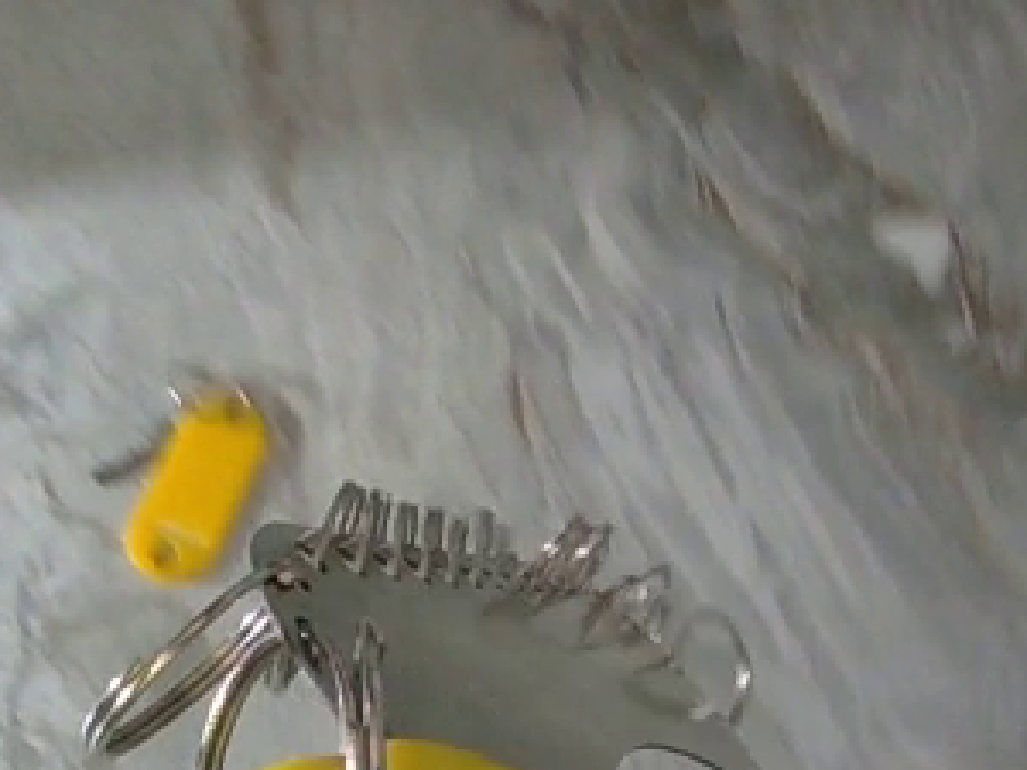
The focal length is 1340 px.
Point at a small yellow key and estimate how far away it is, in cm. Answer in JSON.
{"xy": [193, 480], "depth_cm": 31.9}
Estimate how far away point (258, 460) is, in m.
0.322
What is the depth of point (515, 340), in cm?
33.7
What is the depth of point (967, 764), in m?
0.272
